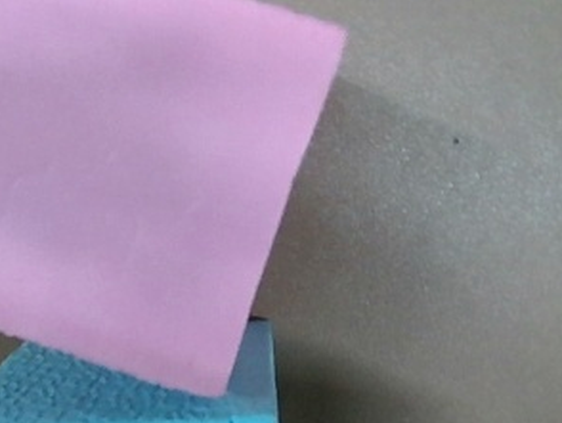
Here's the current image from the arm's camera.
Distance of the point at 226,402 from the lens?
120 millimetres.
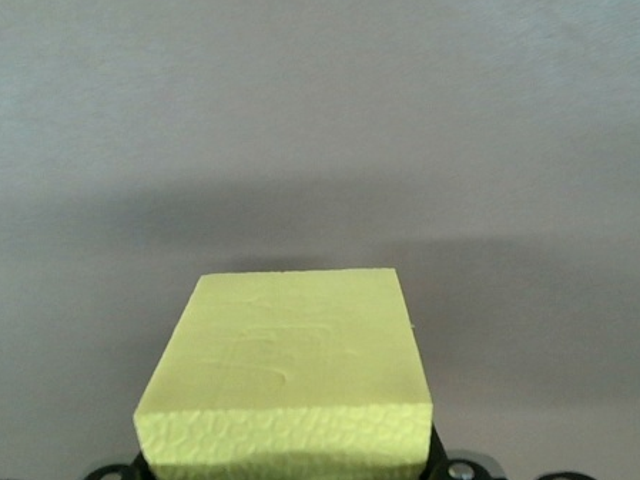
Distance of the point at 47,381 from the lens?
287 millimetres.
